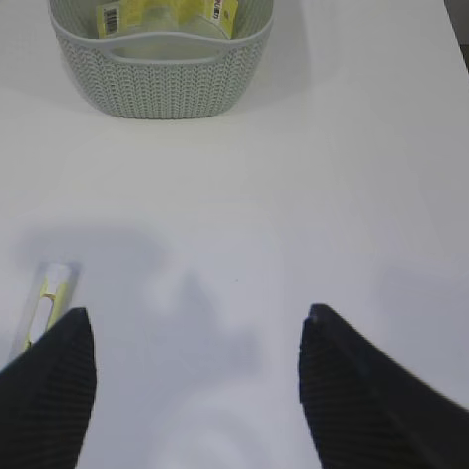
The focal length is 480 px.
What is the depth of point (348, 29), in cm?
44.0
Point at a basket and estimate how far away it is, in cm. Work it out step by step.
Location: (133, 88)
Edges: (66, 59), (259, 59)
Apparent size = 259 - 66 = 193 px
True size ≈ 13.1 cm
Distance from the camera = focal length * true size / apparent size = 480 * 13.1 / 193 = 32.6 cm
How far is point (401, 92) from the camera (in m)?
0.409
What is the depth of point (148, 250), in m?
0.336
